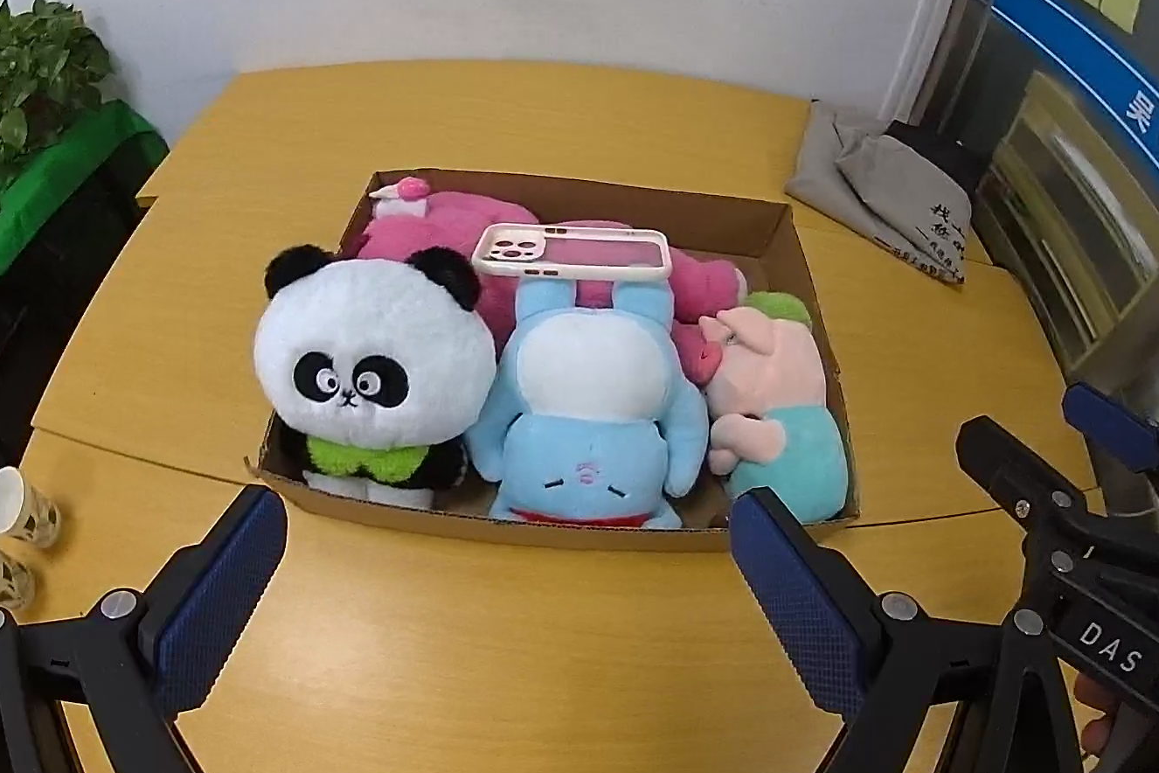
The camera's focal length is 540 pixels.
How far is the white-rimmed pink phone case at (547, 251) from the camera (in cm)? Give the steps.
Physical span ≈ 15.3 cm
Opposite edges: (476, 248), (670, 257)
Span in pixels = √((670 − 476)² + (257 − 248)²) = 194 px
Distance from the camera = focal length × physical span ÷ span in pixels = 540 × 15.3 ÷ 194 = 42.6 cm
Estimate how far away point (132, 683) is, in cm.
5.0
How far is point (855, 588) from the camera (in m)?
0.072
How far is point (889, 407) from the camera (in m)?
0.463
